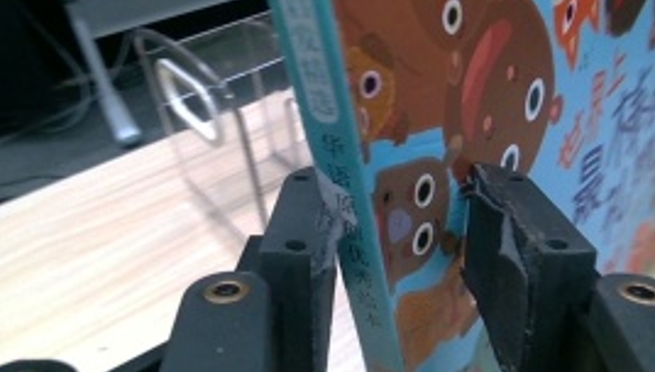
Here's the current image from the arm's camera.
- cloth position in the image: cloth not found
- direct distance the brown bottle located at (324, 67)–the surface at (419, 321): not in view
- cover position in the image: (578, 72)
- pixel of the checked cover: no checked cover visible
